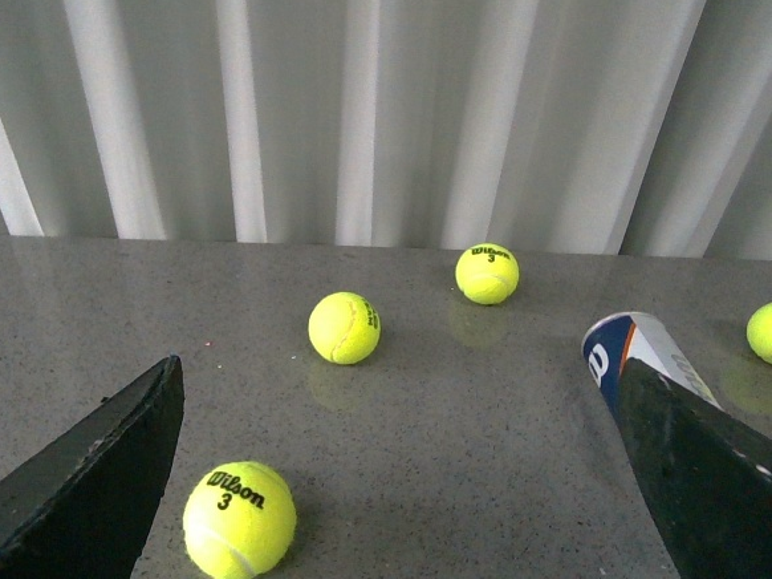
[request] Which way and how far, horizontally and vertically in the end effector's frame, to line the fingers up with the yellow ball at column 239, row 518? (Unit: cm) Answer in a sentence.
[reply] Aligning the claw with the yellow ball at column 239, row 518 in the gripper's frame takes 7.0 cm left and 20.6 cm down.
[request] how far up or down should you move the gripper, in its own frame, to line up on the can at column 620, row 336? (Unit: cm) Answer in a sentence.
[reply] The gripper's vertical error to the can at column 620, row 336, expressed in its own frame, is 18.3 cm down.
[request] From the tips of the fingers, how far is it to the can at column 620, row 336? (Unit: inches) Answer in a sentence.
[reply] From the end effector fingertips to the can at column 620, row 336 it is 14.7 in.
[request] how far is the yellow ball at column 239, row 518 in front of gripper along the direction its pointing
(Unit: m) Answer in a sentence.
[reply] Measured along the approach axis, the fingertips are short of the yellow ball at column 239, row 518 by 0.112 m.
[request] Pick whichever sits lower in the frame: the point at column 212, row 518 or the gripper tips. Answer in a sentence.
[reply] In the frame, the point at column 212, row 518 appears lower than the gripper tips.
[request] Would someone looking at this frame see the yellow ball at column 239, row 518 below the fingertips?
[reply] Yes.
